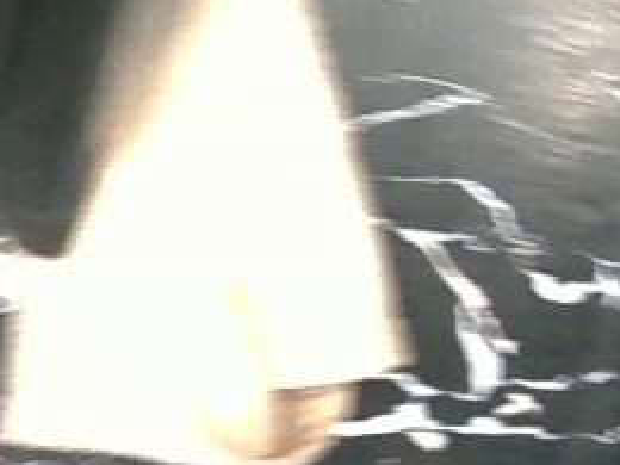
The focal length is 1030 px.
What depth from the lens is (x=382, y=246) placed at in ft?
0.792

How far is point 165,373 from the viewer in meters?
0.230

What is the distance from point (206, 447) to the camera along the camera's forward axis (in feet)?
0.764

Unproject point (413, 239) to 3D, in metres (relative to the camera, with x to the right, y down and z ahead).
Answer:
(0.022, 0.002, 0.241)

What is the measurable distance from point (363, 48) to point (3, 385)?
115mm

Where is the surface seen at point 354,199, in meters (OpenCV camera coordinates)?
(0.009, -0.007, 0.239)

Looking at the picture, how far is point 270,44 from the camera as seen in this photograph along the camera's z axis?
232mm

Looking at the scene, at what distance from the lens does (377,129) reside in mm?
238

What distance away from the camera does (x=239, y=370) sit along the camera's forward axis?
23.1 cm

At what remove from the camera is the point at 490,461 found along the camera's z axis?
0.250m

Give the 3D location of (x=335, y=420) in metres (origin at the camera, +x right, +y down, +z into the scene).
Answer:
(0.005, 0.045, 0.244)

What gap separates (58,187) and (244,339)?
0.055 meters

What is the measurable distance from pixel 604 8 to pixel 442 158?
4.4 cm

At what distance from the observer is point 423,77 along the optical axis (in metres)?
0.236

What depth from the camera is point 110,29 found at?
187 millimetres

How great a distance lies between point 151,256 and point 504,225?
7.9cm
